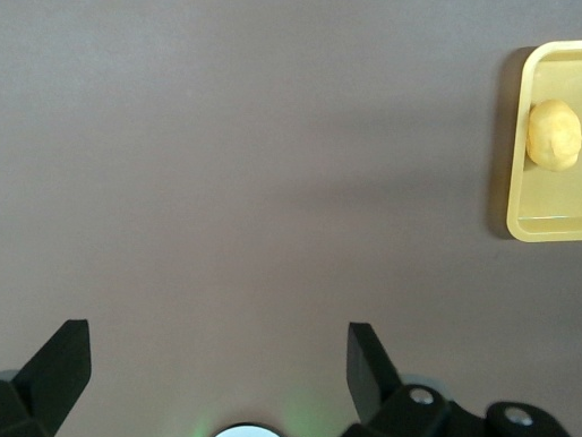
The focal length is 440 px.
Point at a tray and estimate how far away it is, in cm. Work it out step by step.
Position in the image: (551, 205)
Endpoints: (556, 42), (556, 240)
Size in pixels = 240 − 42 = 198 px
Real size ≈ 26.3 cm
Depth = focal length × real size / size in pixels = 440 × 26.3 / 198 = 58.4 cm
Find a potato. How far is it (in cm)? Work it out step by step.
Position in the image: (554, 123)
Endpoints: (554, 100), (554, 170)
Size in pixels = 170 − 100 = 70 px
Real size ≈ 9.0 cm
Depth = focal length × real size / size in pixels = 440 × 9.0 / 70 = 56.6 cm
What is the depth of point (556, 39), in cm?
55.3
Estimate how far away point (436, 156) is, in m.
0.59
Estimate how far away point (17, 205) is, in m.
0.61
